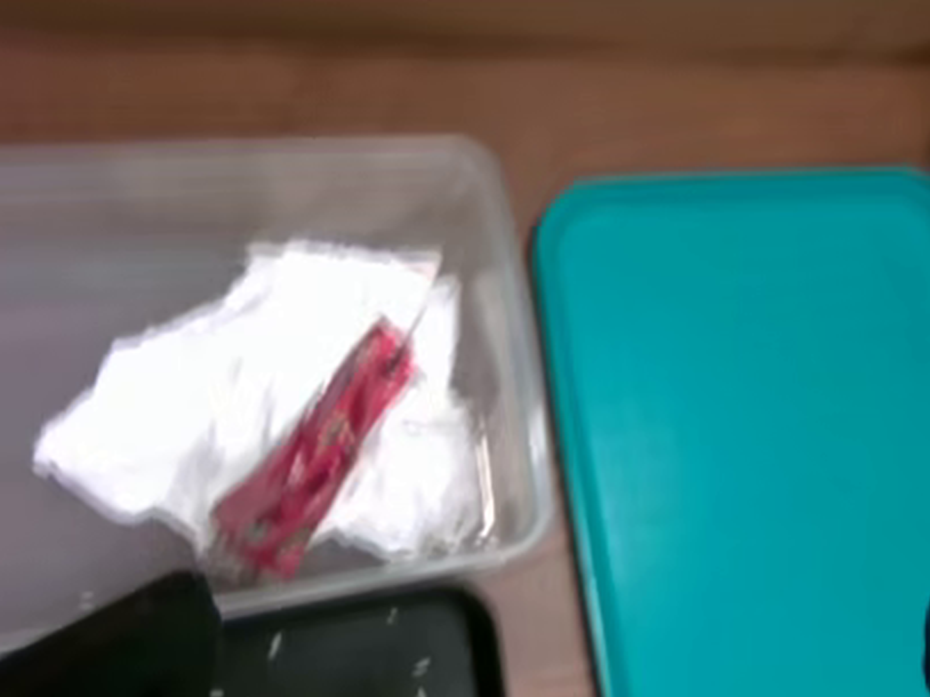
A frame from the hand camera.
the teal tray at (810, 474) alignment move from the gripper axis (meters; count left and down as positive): [-0.139, +0.189]
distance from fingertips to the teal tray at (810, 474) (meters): 0.375
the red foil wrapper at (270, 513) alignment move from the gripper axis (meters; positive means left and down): [+0.130, +0.129]
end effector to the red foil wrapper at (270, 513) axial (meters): 0.180
